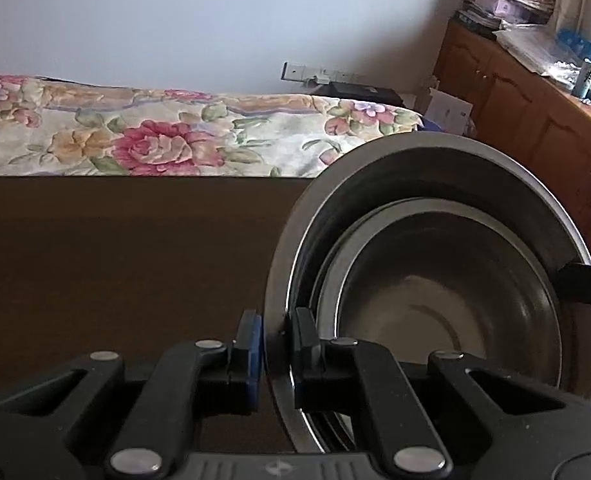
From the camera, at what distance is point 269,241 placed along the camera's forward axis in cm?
37.1

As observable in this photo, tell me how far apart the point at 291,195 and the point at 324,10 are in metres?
1.72

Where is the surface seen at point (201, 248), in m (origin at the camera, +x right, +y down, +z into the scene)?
(-0.069, 0.006, 0.351)

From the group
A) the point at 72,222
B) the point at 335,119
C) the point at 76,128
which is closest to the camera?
the point at 72,222

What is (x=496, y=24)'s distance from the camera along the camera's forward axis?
1.73m

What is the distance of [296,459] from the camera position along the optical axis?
0.211 feet

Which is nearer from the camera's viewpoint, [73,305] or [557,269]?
[557,269]

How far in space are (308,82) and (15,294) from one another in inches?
77.29

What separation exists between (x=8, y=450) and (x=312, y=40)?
209.7 centimetres

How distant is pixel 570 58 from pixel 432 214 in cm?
183.5

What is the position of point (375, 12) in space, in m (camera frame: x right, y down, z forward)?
(0.358, -0.991, 1.904)

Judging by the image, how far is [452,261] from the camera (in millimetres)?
208

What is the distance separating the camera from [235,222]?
0.38 m

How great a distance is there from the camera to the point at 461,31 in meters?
1.90

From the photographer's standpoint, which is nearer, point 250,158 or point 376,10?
point 250,158

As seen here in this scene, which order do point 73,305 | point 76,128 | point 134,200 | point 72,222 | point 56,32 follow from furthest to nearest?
point 56,32, point 76,128, point 134,200, point 72,222, point 73,305

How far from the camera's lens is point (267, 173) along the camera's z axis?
1.08 m

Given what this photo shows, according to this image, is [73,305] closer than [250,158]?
Yes

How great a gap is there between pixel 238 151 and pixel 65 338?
0.90 metres

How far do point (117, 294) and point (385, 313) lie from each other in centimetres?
18.6

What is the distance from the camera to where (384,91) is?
2.12 m

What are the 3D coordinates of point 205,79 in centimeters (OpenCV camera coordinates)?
(-39.3, -69.6, 197.0)

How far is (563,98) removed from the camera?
1398mm
